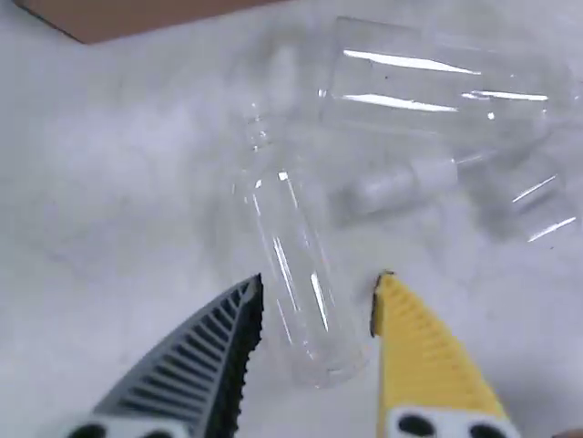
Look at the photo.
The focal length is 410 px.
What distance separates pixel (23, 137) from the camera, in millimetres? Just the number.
190
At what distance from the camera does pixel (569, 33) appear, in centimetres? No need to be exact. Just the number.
21
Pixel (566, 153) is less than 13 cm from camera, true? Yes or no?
No.
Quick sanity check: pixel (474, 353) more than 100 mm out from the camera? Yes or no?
Yes.
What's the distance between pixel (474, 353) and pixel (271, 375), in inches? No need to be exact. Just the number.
4
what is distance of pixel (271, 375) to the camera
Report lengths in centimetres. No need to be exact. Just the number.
21
